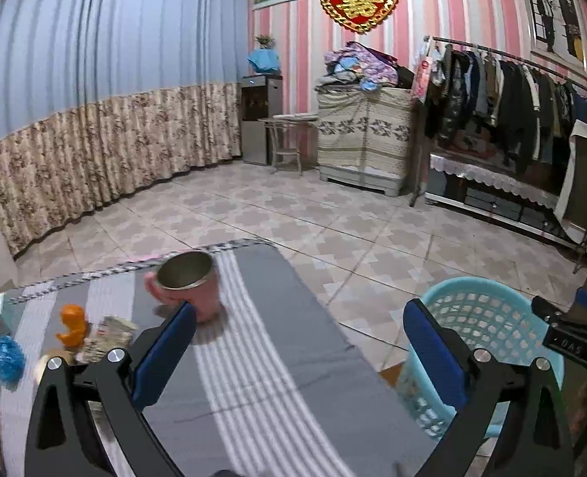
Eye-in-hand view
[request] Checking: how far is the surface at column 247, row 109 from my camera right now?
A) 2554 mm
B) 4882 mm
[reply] A
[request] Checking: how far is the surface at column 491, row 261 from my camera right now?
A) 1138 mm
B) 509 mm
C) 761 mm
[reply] A
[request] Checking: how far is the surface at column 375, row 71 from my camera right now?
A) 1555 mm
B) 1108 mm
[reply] A
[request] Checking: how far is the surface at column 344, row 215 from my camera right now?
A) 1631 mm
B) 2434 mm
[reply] A
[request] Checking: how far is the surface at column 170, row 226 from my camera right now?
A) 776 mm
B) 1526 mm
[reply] B
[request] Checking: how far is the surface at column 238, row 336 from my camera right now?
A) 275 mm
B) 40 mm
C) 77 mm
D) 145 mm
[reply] A
